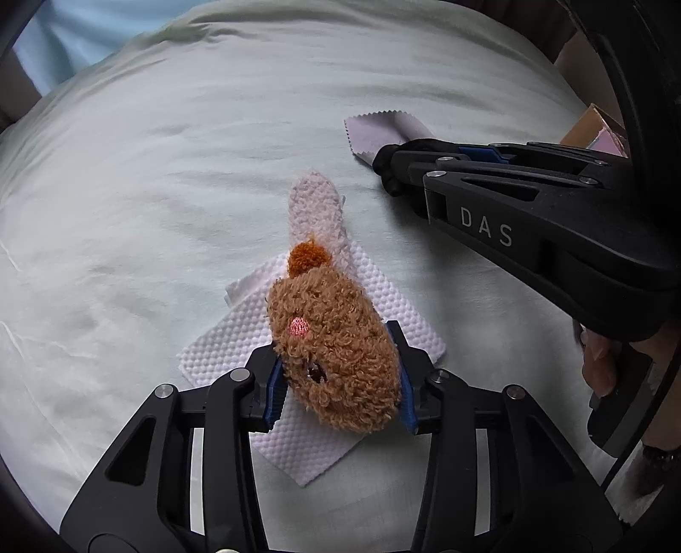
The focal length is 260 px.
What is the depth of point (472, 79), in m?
0.236
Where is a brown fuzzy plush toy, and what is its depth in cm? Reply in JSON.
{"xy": [336, 350], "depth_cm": 7.4}
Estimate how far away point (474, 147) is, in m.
0.115
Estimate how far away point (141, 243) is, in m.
0.132
